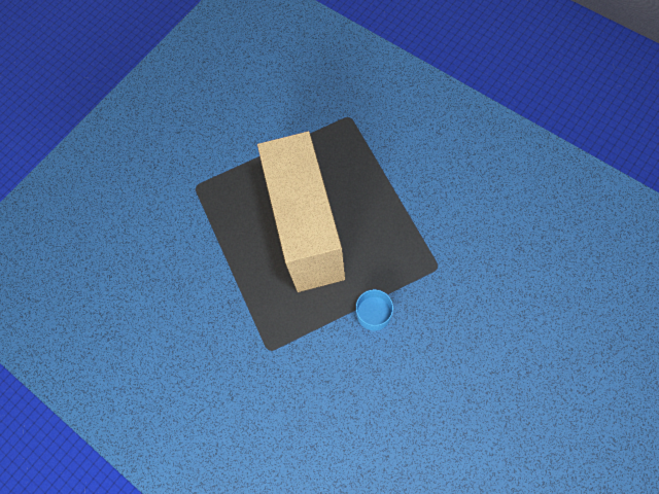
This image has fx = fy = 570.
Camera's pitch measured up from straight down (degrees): 20
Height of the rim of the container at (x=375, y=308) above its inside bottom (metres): 0.04
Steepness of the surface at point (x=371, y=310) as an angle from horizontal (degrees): 0
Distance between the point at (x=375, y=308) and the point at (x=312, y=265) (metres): 0.17
